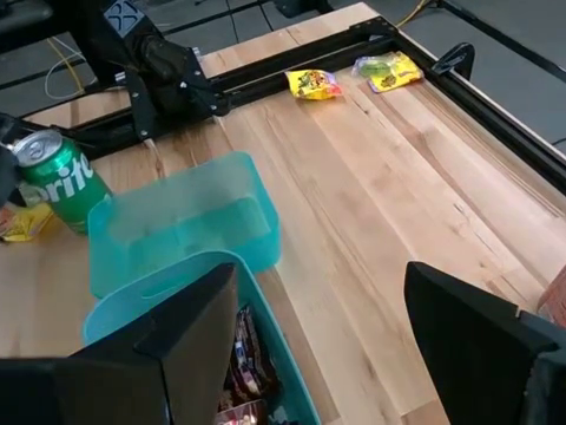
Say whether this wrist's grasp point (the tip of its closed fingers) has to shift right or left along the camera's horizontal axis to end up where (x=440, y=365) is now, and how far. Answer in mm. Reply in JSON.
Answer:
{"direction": "right", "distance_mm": 23}

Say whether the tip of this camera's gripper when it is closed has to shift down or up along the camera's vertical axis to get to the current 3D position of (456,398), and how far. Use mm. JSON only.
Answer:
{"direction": "down", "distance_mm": 20}

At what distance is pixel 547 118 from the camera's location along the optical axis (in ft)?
5.497

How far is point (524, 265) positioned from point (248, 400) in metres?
0.291

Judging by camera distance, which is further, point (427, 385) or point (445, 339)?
point (427, 385)

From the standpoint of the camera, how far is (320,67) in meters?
0.617

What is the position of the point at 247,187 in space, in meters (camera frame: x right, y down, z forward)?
(-0.044, -0.031, 0.470)

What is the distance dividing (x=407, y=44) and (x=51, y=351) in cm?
64.2

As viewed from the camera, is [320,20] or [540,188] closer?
[540,188]

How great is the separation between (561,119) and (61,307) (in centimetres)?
199.7

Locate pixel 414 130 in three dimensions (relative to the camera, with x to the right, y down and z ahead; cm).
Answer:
(17.6, -11.0, 50.8)

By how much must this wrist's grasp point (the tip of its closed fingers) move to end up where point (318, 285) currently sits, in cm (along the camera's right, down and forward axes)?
(2.4, 5.6, 28.4)

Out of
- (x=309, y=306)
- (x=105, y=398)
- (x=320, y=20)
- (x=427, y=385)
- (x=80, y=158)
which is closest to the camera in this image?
(x=105, y=398)

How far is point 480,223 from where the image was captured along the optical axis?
0.405 metres

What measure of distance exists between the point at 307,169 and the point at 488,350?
0.435 metres

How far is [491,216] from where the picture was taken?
1.342ft

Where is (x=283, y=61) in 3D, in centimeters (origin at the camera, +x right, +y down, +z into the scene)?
(0.1, -25.1, 63.6)

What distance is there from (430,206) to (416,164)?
0.217ft

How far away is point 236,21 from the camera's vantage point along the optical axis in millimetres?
2632

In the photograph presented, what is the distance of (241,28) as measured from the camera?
2.561 m

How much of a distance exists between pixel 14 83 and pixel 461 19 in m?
2.843

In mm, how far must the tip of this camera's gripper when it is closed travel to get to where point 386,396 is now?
261

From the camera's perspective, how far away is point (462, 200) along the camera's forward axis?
16.86 inches

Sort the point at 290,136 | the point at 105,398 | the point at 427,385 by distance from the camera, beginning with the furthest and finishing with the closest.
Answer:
the point at 290,136
the point at 427,385
the point at 105,398

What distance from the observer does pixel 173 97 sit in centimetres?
55.7

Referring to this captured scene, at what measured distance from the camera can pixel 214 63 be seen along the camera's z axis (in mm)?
691

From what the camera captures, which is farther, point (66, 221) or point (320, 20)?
point (320, 20)
